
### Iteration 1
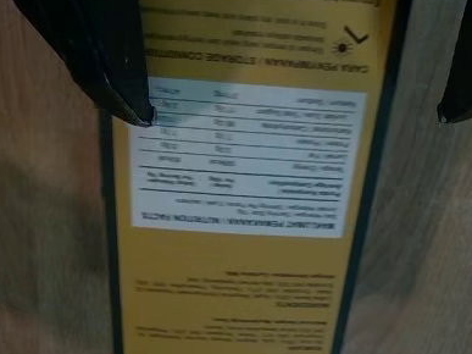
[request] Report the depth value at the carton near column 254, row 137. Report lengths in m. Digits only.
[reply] 0.128
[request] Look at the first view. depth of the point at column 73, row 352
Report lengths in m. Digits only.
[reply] 0.259
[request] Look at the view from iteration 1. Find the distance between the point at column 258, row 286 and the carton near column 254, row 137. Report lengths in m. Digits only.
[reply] 0.049

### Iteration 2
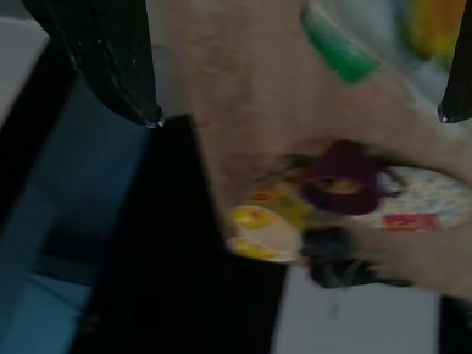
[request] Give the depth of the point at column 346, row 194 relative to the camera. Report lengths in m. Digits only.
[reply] 0.534
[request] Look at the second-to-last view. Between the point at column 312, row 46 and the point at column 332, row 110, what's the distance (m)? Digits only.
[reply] 0.017

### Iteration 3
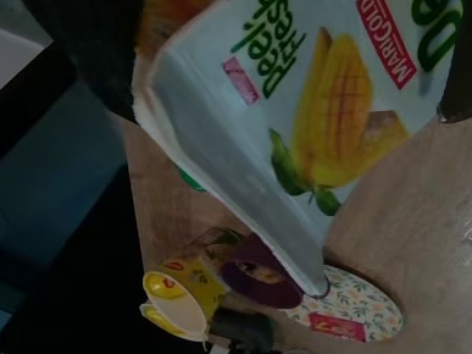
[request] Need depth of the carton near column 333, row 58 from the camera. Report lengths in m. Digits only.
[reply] 0.116
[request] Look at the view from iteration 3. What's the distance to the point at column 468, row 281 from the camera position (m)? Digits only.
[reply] 0.443
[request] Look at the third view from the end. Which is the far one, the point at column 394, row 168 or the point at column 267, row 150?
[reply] point at column 394, row 168

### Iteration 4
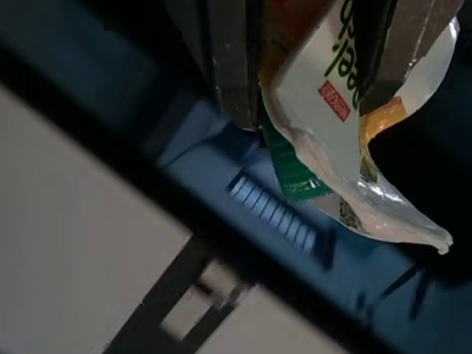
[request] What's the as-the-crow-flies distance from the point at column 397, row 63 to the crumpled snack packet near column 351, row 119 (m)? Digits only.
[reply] 0.012
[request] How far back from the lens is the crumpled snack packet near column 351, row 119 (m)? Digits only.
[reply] 0.084
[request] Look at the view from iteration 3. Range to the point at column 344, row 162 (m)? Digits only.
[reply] 0.127
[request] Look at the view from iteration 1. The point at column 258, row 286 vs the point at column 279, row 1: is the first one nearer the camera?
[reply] No
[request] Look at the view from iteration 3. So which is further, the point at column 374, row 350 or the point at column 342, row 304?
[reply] point at column 374, row 350
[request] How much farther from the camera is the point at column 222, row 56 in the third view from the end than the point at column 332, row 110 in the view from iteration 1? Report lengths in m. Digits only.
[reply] 0.335
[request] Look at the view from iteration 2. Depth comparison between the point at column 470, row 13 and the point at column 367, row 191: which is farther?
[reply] point at column 367, row 191
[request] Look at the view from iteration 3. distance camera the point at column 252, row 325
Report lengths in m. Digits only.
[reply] 0.695
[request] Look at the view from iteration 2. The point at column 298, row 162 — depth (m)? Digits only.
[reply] 0.575
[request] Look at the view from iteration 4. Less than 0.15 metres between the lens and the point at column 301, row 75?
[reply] Yes
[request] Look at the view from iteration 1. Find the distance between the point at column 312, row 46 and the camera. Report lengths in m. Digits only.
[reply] 0.118
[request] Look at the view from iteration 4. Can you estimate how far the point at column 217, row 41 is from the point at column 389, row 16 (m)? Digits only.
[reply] 0.027
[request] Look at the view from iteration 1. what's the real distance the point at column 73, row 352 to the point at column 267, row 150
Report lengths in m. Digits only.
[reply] 0.188
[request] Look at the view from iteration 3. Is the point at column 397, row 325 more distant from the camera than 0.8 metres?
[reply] No
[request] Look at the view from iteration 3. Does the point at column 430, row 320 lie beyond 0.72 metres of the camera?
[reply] No
